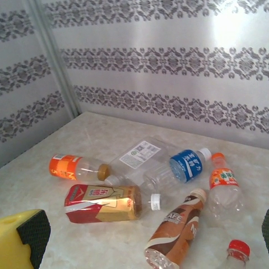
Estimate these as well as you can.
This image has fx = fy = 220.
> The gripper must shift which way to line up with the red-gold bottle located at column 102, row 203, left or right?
Left.
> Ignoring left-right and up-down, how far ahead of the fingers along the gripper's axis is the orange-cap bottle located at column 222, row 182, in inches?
Approximately 10.3 in.
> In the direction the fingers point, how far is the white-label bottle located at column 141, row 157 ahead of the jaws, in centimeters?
Approximately 36.9 cm.
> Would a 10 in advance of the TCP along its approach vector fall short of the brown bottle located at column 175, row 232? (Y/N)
N.
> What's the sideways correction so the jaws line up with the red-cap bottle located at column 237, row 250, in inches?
Right: 4.7 in.
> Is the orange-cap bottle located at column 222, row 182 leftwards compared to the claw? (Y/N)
N.
